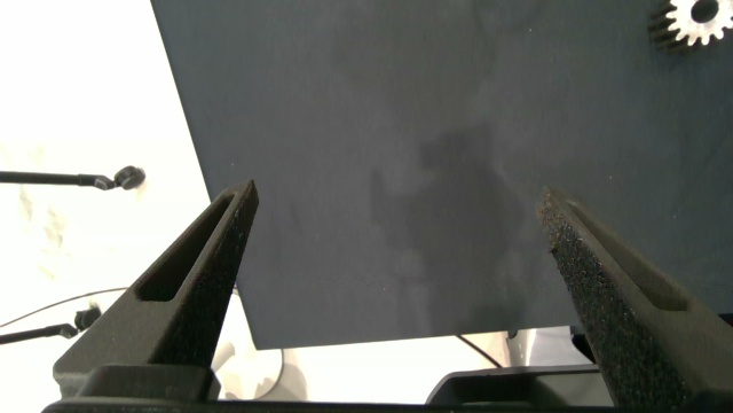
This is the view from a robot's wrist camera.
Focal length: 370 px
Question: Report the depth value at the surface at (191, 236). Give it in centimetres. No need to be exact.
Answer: 9 cm

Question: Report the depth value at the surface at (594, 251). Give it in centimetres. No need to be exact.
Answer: 9 cm

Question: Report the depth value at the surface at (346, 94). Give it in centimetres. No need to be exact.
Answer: 33 cm

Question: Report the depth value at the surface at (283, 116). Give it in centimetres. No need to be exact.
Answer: 35 cm

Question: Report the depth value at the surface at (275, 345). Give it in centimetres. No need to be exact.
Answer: 41 cm

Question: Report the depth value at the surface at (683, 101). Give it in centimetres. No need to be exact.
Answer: 28 cm

